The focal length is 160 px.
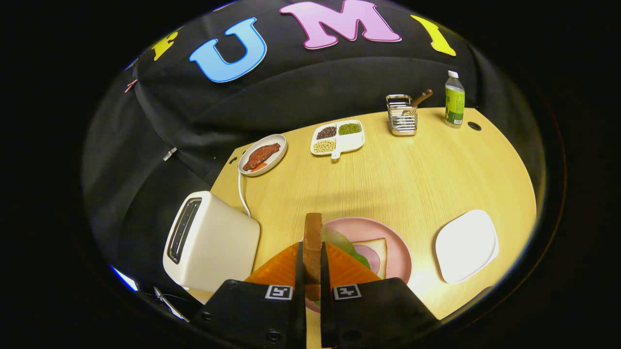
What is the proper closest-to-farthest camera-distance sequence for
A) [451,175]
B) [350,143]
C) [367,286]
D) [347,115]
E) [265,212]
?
[367,286] < [451,175] < [265,212] < [350,143] < [347,115]

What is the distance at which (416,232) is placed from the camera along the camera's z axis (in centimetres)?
22.0

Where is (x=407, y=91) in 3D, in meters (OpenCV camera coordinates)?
(0.365, -0.408, 0.451)

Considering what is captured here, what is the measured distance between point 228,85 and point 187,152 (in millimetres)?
526

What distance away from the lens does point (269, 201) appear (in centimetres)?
40.3

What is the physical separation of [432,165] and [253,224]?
1.393 feet

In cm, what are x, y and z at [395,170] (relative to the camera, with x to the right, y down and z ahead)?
(17.8, -2.7, 32.5)

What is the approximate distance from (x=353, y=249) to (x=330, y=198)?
151 millimetres

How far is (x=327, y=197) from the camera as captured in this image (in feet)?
1.14

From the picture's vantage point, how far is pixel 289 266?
0.10 m

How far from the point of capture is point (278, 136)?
22.95 inches

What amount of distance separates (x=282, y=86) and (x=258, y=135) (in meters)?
0.30

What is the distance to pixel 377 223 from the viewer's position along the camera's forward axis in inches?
9.17

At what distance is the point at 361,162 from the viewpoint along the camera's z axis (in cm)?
38.1

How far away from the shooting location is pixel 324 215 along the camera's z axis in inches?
12.39

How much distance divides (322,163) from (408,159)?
225 millimetres

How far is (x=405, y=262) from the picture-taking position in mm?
180

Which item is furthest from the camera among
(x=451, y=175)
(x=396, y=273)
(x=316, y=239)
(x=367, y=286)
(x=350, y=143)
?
(x=350, y=143)

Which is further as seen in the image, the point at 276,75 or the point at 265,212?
the point at 276,75

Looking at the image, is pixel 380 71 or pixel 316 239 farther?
pixel 380 71

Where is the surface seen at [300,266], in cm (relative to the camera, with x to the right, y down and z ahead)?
(-1.1, 7.0, 9.8)

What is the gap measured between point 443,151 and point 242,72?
2.385 ft

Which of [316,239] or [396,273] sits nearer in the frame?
[316,239]
